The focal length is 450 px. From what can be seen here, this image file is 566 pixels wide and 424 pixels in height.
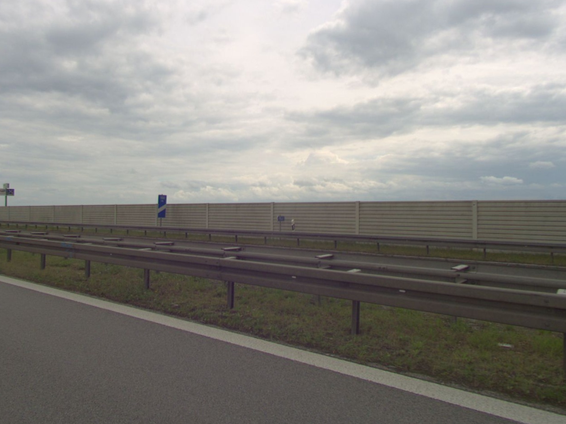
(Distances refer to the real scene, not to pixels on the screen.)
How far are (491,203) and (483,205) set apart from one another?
0.95ft

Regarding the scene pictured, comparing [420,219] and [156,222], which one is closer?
[420,219]

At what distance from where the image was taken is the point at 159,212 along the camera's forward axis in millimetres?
28927

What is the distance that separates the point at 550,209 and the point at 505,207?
54.2 inches

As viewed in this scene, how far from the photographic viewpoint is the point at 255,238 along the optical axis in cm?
2470

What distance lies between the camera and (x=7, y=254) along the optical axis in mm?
12613

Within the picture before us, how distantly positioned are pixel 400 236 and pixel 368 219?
9.56ft

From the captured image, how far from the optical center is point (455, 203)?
18998 millimetres

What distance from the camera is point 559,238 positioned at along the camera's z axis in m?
17.0

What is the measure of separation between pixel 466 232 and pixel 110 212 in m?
25.2

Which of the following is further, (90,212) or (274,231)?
(90,212)

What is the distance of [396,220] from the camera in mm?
20448

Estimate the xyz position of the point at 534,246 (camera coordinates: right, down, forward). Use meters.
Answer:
(8.20, 1.08, 15.88)

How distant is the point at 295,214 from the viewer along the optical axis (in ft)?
77.3

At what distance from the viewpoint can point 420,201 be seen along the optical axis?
65.1 feet

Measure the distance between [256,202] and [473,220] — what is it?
10968 millimetres

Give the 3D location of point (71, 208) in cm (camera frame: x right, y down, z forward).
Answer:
(-1809, -25, 3682)

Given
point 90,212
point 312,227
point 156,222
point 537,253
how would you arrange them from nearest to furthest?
point 537,253 < point 312,227 < point 156,222 < point 90,212

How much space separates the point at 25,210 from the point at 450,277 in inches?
1783

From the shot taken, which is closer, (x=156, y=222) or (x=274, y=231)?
(x=274, y=231)

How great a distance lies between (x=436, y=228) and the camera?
19.5m

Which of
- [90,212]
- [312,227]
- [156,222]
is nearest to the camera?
[312,227]

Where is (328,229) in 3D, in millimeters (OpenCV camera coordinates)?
(2169, 855, 22412)
